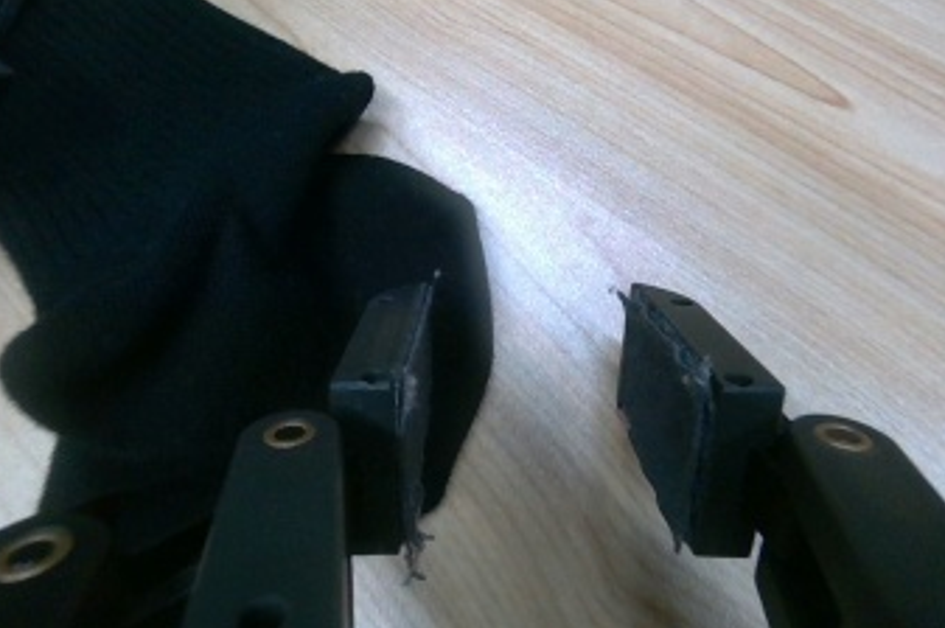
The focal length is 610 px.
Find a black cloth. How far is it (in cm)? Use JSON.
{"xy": [206, 242], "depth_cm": 10.4}
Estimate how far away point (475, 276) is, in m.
0.108
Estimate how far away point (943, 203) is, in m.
0.119
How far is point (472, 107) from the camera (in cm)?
13.7
